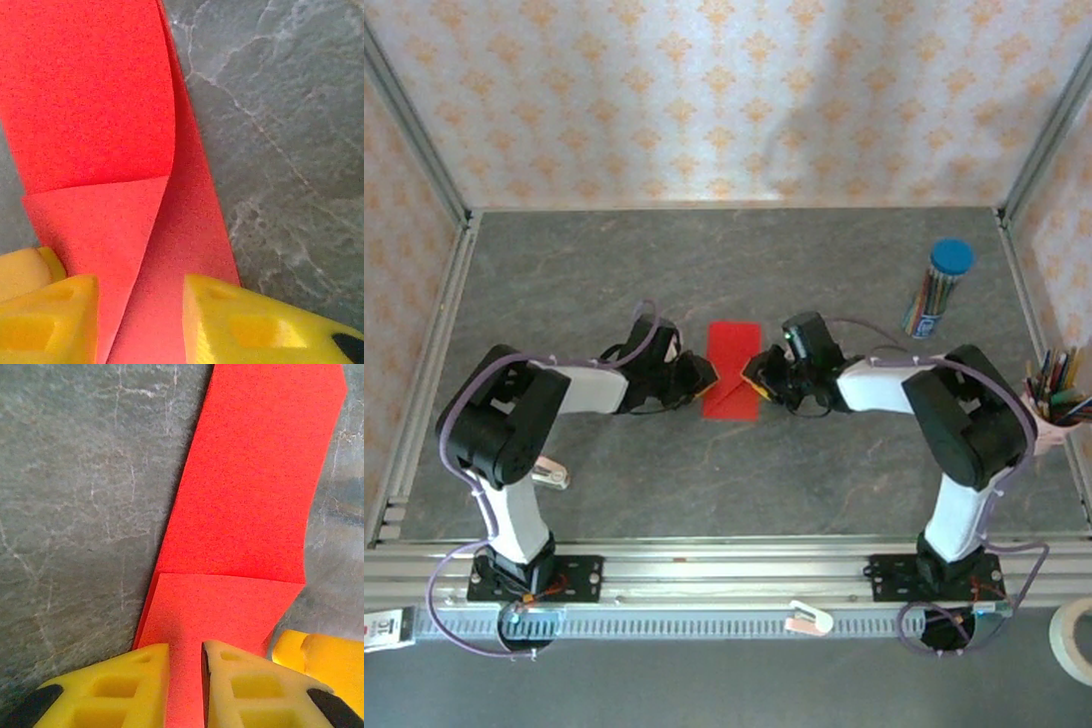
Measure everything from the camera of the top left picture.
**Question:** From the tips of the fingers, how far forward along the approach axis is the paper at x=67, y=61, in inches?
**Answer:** Something like 1.8 in.

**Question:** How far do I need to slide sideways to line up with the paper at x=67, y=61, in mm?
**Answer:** 22 mm left or so.

